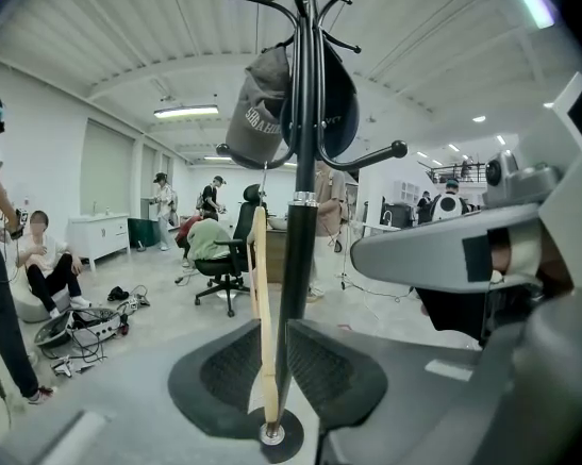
From the camera's point of view, is the pole at (300,238) more than 0.18 m away? -> yes
Guess how far the spot at pixel (406,320) is from the lens. -> 1.38 m
The spot at pixel (293,306) vs the spot at pixel (194,254), which is nearer the lens? -> the spot at pixel (293,306)
I need to know which is nearer the camera, the spot at pixel (372,293) or the spot at pixel (134,179). -> the spot at pixel (372,293)
